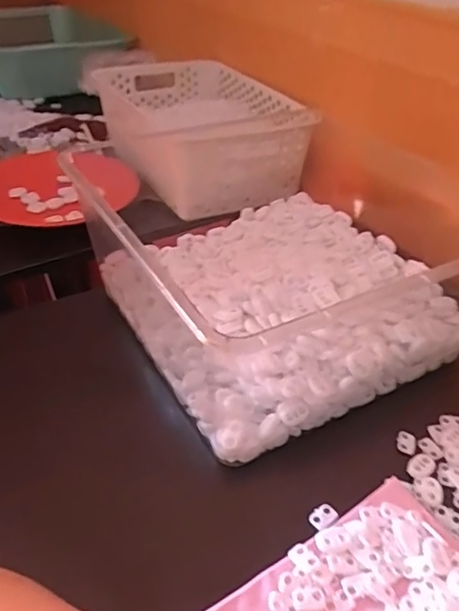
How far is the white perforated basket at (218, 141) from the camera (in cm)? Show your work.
Edge pixels: (105, 120), (318, 120)
Actual span ~ 30.1 cm
Span in pixels = 318 - 105 = 213 px
Focal length ~ 540 px
Distance = focal length * actual span / span in pixels = 540 * 30.1 / 213 = 76.3 cm
